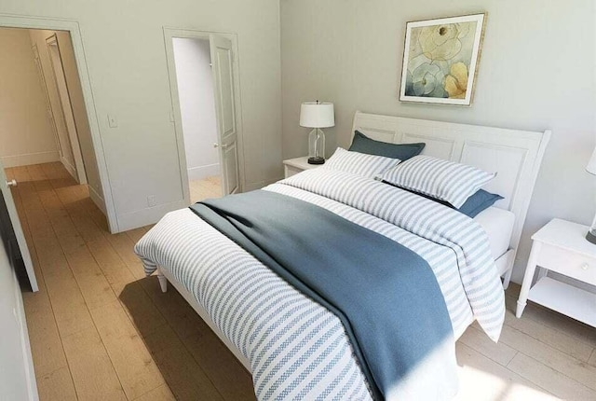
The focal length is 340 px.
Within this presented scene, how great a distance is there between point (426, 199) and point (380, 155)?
2.56 ft

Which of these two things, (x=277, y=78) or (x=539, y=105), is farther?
(x=277, y=78)

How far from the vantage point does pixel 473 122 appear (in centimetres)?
257

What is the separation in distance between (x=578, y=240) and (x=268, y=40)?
3.47 m

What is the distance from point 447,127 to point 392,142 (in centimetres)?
49

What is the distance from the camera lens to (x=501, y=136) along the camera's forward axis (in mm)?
2373

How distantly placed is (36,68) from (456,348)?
6836mm

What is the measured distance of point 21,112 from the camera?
18.1 ft

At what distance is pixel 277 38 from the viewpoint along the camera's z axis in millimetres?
4000

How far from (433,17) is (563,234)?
1803 millimetres

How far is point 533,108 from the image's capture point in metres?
2.26

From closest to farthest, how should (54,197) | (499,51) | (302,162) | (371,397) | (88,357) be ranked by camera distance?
1. (371,397)
2. (88,357)
3. (499,51)
4. (302,162)
5. (54,197)

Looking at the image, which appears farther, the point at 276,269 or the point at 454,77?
the point at 454,77

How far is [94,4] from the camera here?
2824mm

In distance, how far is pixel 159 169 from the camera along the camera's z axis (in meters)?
3.55

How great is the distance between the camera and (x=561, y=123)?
2.17 m

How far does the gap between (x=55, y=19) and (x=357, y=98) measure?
262 centimetres

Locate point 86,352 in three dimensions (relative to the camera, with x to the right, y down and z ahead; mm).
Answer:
(-1228, 882, 1967)

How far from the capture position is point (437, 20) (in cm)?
257

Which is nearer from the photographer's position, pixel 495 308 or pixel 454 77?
pixel 495 308

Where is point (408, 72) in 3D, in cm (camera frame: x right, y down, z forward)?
(92, -107, 284)

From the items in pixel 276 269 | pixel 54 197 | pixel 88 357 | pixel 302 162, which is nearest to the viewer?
pixel 276 269

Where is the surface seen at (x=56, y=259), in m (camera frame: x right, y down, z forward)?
(-2.08, 0.51, 2.92)
